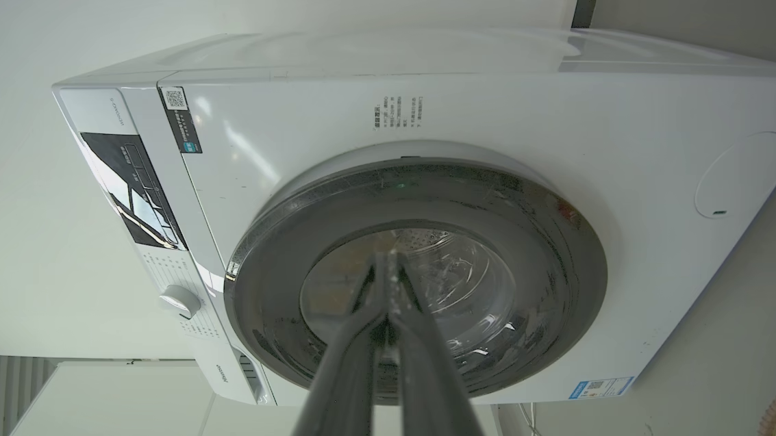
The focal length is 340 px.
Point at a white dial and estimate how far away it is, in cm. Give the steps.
Position in the image: (183, 303)
Opposite edges: (166, 288), (194, 313)
Apparent size = sqrt((194 - 166)**2 + (313 - 288)**2) = 38 px
Real size ~ 5.4 cm
Depth = focal length * real size / apparent size = 340 * 5.4 / 38 = 48.3 cm
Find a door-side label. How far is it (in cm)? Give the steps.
Position in the image: (172, 94)
Opposite edges: (169, 87), (191, 152)
Apparent size = sqrt((191 - 169)**2 + (152 - 87)**2) = 69 px
Real size ~ 6.4 cm
Depth = focal length * real size / apparent size = 340 * 6.4 / 69 = 31.5 cm
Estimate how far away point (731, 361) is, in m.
0.489
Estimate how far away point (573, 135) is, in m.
0.353
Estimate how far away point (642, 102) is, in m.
0.335
